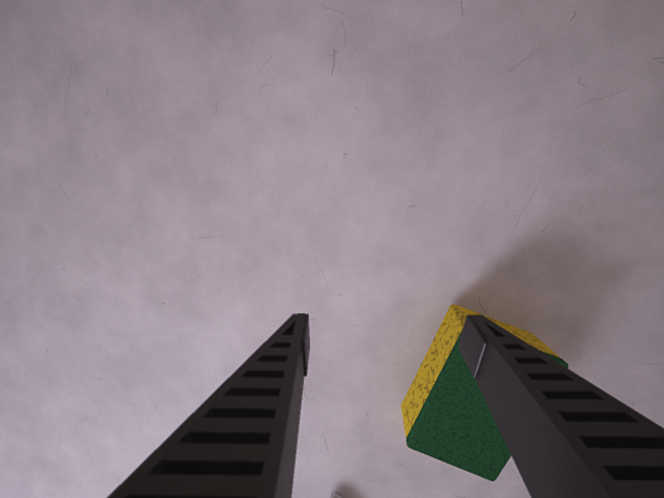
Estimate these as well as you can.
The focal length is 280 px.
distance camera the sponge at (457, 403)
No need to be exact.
about 0.18m
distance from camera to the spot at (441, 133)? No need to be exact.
about 0.18m
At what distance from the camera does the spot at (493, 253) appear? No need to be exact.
about 0.19m
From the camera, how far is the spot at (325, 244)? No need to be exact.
about 0.21m
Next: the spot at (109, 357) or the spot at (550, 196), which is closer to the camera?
the spot at (550, 196)
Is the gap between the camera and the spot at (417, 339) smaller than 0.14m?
no
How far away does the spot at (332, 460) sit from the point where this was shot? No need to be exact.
about 0.25m
